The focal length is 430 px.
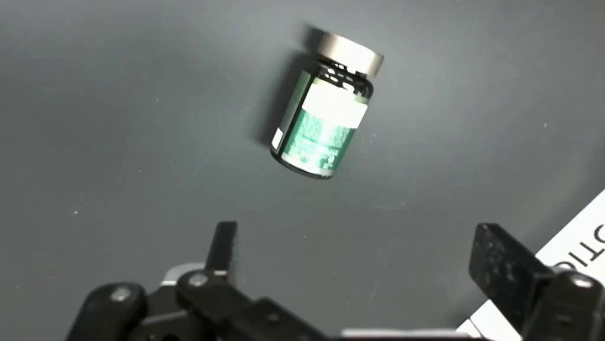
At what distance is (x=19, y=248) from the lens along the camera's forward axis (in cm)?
41.4

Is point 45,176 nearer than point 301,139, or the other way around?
point 301,139

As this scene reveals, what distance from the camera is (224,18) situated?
0.376 m

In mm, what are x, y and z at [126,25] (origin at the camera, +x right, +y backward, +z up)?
(-148, -361, 122)

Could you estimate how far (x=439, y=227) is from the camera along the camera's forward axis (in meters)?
0.505

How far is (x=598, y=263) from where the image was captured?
0.493m

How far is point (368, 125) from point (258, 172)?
0.120 m

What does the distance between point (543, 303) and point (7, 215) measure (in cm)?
45.1

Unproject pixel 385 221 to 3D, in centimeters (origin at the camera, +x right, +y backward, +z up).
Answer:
(9.2, -48.8, -5.7)

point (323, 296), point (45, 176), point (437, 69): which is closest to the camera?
point (45, 176)

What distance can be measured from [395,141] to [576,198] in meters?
0.241

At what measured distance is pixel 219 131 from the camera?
1.350 ft

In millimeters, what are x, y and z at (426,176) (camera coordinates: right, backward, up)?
(132, -476, -6)

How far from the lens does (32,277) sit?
0.428 meters

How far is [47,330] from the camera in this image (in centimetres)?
45.5

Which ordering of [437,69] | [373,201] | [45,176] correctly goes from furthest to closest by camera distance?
[373,201] > [437,69] > [45,176]

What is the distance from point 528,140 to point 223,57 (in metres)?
0.334

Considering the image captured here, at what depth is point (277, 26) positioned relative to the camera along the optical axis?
15.27 inches

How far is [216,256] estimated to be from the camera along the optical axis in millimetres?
126

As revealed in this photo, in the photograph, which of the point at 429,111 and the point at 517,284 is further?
the point at 429,111

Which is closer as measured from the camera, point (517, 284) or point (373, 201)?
point (517, 284)

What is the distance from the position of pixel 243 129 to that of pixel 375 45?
0.145 meters

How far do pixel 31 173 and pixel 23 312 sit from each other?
16.5 centimetres
